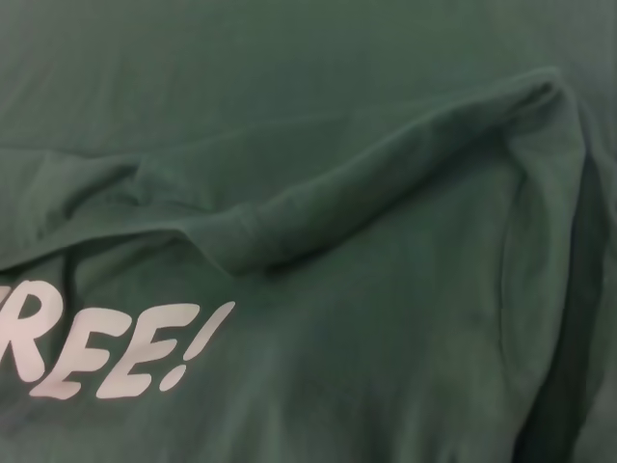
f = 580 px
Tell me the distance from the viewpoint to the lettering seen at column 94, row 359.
292 mm
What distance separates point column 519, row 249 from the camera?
242 mm
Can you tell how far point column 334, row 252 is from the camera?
276 mm
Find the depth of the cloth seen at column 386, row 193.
277 mm
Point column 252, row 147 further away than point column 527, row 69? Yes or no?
yes
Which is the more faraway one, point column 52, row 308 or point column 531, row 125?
point column 52, row 308
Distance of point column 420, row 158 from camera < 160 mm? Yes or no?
no
